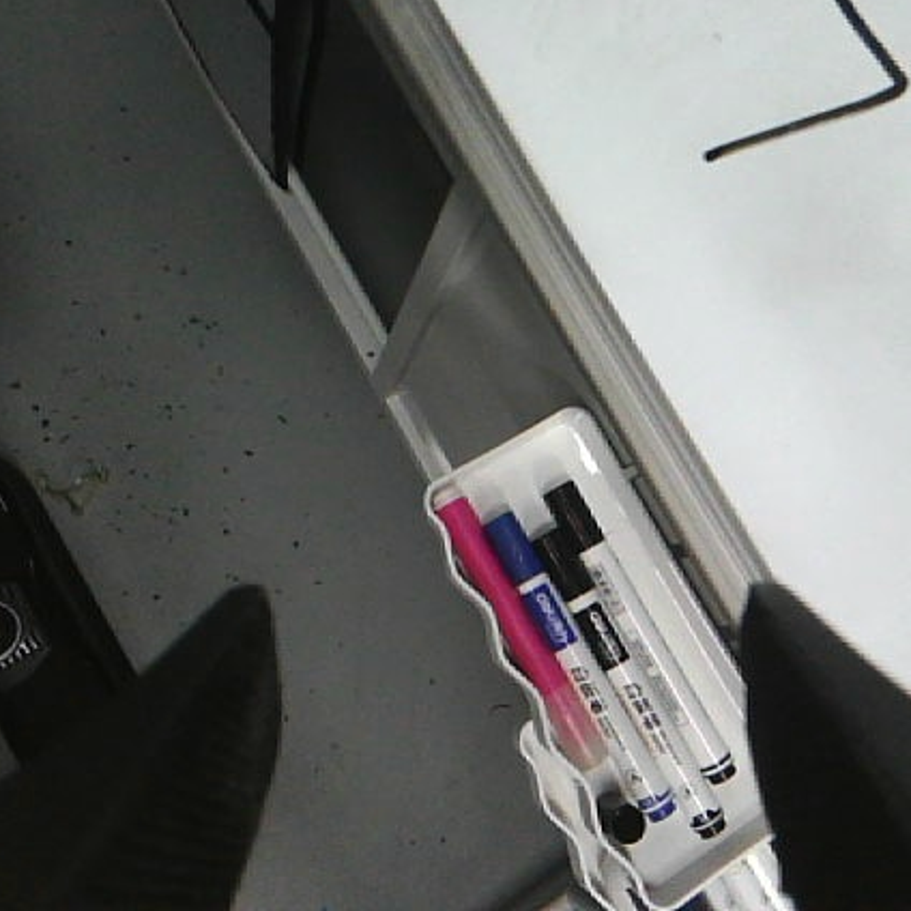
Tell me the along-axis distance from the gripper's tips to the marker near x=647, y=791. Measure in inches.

around 9.9 inches

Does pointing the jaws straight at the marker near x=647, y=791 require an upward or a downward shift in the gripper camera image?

down

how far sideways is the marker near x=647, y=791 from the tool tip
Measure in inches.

right 2.1 inches

